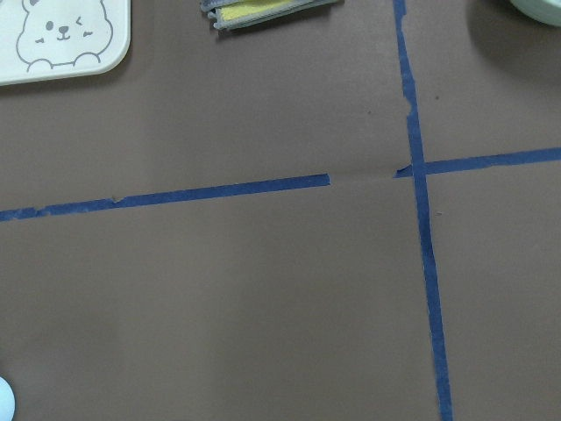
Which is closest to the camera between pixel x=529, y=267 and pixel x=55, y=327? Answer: pixel x=529, y=267
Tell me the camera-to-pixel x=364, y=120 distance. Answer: 33.9cm
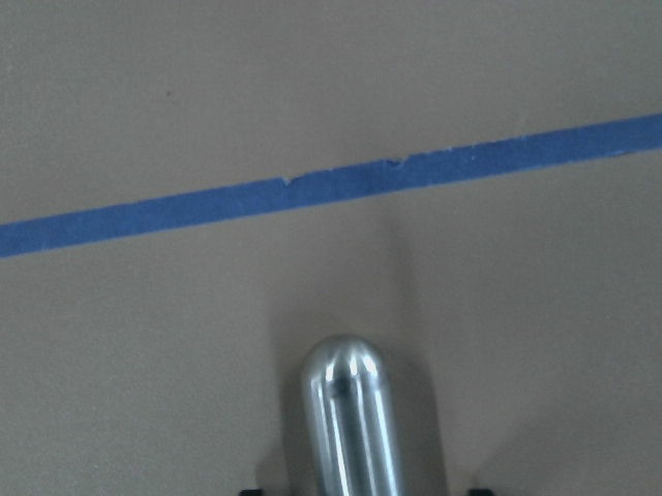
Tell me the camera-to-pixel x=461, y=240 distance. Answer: 14.2cm
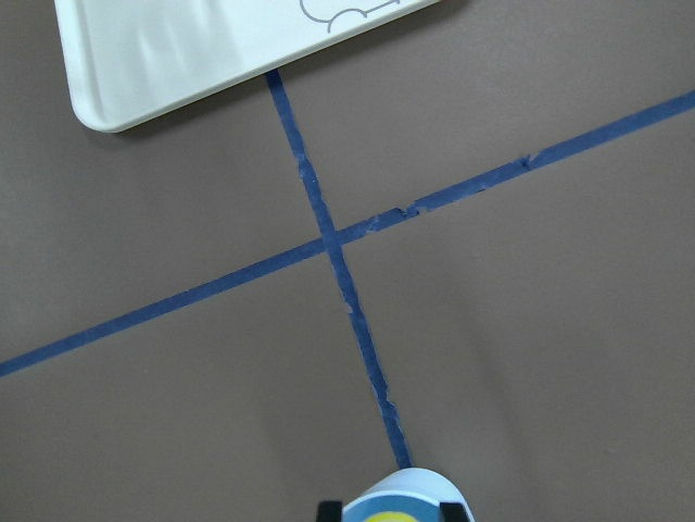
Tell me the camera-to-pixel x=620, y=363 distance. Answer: 27.6cm
